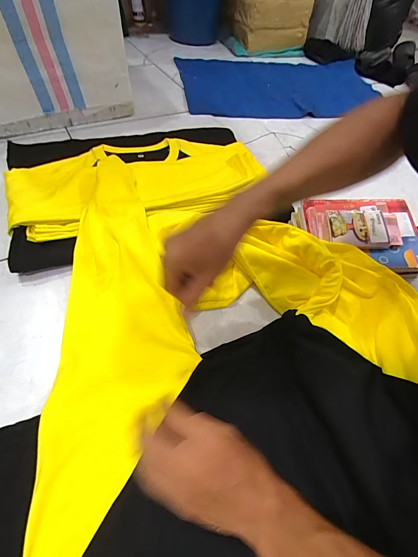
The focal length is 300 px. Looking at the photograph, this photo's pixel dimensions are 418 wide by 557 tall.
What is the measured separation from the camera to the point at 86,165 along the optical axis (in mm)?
662

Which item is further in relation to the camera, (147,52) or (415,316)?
(147,52)

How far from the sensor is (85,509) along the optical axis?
0.289 metres

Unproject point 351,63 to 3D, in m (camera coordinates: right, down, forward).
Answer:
(0.598, -0.884, 1.265)

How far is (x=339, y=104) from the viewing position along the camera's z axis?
1.199 metres

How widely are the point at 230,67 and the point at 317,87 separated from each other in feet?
1.193

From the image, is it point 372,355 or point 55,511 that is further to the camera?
point 372,355

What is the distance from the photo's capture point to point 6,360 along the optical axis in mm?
408

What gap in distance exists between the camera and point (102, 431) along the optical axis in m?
0.329

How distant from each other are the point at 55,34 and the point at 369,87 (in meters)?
1.065

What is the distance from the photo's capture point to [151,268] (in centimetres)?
46.6

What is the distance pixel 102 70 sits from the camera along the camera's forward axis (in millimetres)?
787

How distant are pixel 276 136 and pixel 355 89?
0.574 meters

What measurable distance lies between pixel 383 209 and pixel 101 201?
517 millimetres

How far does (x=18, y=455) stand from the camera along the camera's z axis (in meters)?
0.332

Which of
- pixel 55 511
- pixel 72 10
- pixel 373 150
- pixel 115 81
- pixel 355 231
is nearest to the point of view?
pixel 55 511

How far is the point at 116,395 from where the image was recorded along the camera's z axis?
353 mm

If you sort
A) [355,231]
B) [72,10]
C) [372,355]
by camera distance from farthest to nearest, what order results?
[72,10] > [355,231] > [372,355]

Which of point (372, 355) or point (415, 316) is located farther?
point (372, 355)

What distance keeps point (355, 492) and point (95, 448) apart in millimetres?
282

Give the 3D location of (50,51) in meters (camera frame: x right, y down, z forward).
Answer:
(-0.344, -0.491, 0.715)

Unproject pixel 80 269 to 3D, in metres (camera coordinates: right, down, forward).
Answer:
(-0.200, -0.011, 0.483)

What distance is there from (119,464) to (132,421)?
0.146ft
